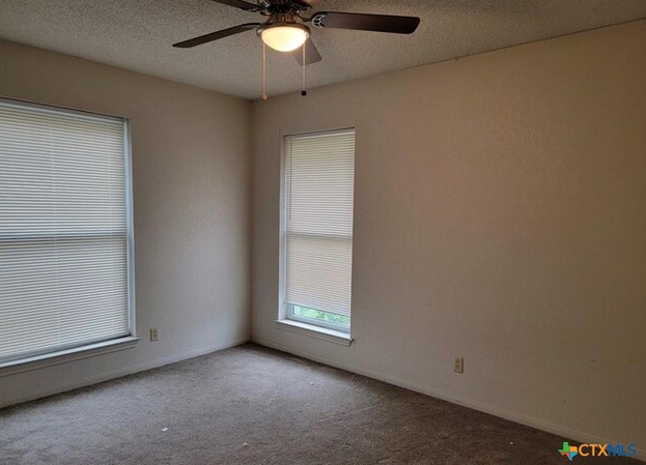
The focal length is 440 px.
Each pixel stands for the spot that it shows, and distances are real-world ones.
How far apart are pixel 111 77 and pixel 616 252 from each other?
12.1 ft

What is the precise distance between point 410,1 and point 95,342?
3.29 metres

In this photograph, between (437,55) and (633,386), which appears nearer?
(633,386)

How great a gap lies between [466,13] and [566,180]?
1.17m

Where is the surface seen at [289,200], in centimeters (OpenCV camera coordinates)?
(-32, -31, 428)

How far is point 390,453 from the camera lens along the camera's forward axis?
2.54 metres

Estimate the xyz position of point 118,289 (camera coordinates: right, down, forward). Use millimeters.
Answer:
(-1681, 469, 3620)

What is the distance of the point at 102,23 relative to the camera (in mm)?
2579

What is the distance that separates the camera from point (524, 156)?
2.86m

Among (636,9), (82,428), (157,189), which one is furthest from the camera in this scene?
(157,189)

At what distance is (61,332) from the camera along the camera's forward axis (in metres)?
3.30

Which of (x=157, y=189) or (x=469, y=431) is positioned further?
(x=157, y=189)

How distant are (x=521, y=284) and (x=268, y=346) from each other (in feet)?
8.36

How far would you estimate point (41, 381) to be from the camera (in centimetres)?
315

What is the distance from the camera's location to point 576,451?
2606 millimetres

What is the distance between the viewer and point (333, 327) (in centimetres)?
404

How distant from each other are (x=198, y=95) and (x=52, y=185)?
4.90 ft

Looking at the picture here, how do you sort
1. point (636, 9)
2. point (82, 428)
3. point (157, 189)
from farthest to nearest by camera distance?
point (157, 189), point (82, 428), point (636, 9)

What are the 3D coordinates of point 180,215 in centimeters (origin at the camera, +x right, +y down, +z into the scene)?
(-128, -15, 396)

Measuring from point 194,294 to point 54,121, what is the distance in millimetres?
1829

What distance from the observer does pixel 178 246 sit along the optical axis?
3.96m

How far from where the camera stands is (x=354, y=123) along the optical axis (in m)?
3.68
